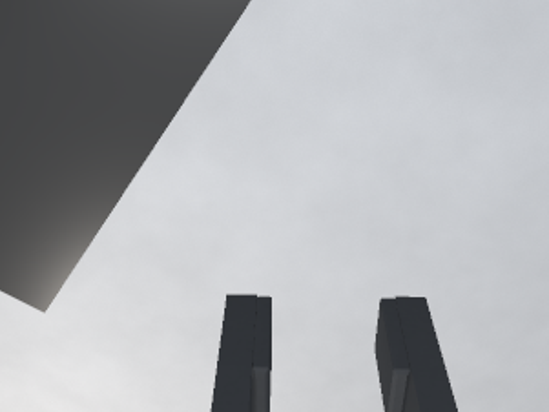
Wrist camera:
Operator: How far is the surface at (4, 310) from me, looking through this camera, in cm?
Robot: Somewhere near 38.6 cm.
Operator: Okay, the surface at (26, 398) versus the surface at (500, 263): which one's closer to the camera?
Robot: The surface at (500, 263) is closer.
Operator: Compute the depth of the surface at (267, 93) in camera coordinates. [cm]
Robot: Estimated at 30.4 cm.
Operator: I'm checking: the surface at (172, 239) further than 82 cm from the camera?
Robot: No.
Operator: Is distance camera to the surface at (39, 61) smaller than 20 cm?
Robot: No.
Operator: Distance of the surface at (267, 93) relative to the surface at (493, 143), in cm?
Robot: ~11.1 cm
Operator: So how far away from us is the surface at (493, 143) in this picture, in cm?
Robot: Its depth is about 31.1 cm.
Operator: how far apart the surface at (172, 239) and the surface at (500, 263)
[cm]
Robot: 17.9 cm or so.
